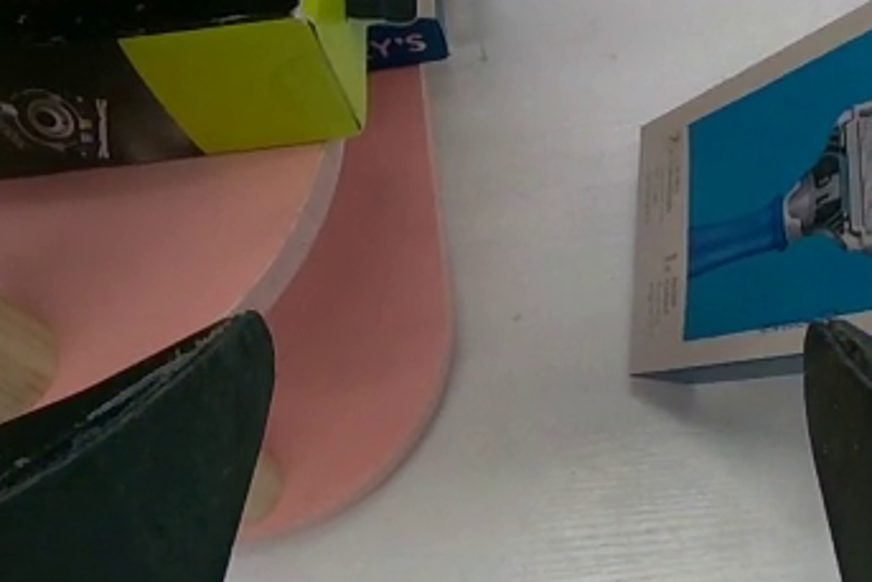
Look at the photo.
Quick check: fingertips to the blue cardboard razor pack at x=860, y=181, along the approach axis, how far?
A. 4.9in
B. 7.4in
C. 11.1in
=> A. 4.9in
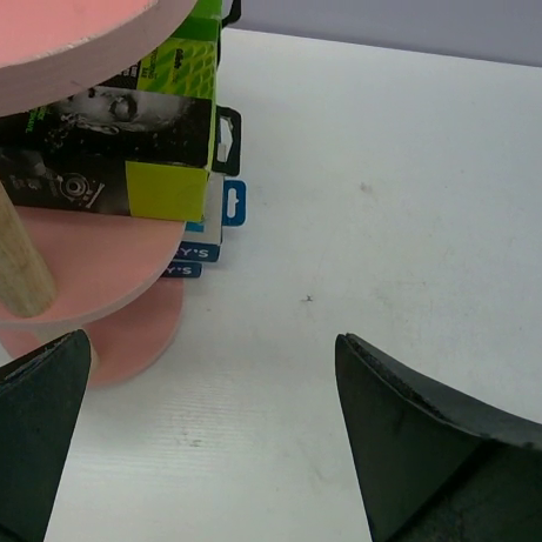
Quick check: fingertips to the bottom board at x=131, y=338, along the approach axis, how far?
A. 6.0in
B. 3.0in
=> A. 6.0in
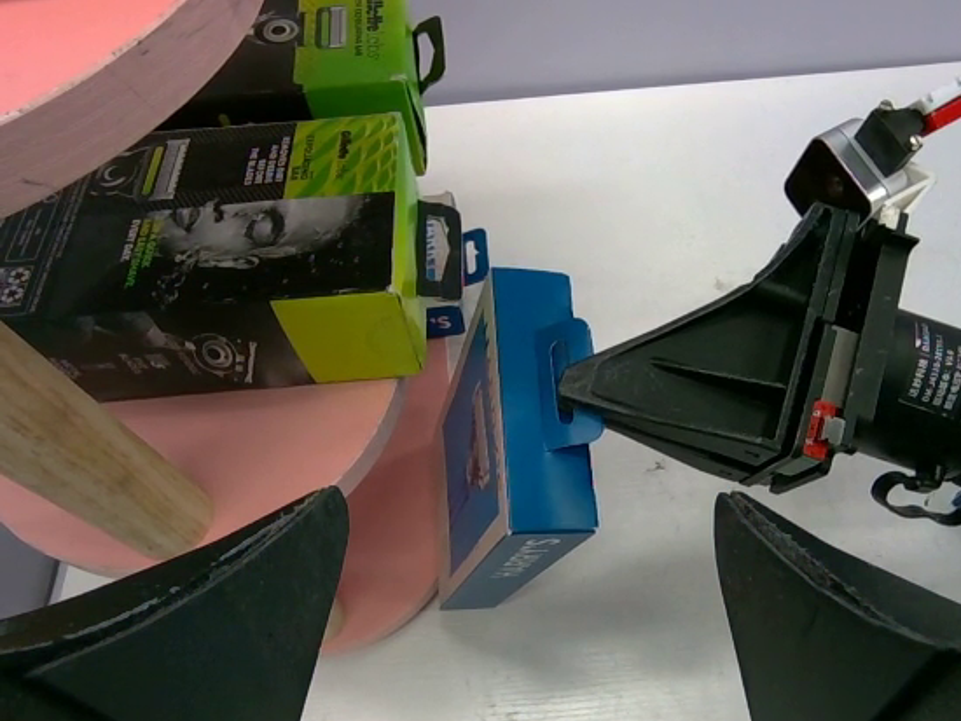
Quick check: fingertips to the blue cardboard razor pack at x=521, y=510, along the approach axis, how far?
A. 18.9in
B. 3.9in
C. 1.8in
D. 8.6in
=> C. 1.8in
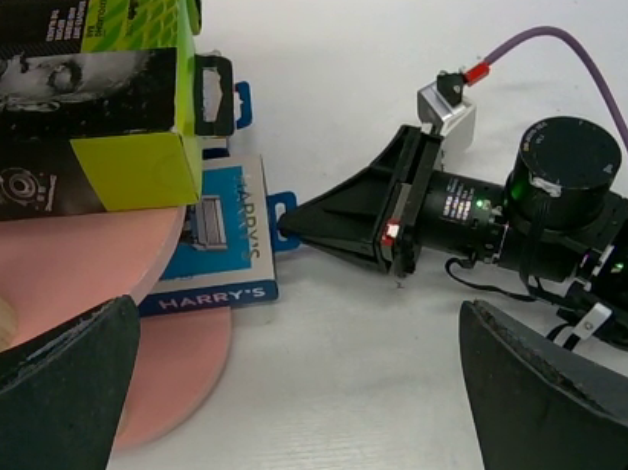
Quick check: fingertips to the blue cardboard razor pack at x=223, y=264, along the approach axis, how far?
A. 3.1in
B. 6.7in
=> B. 6.7in
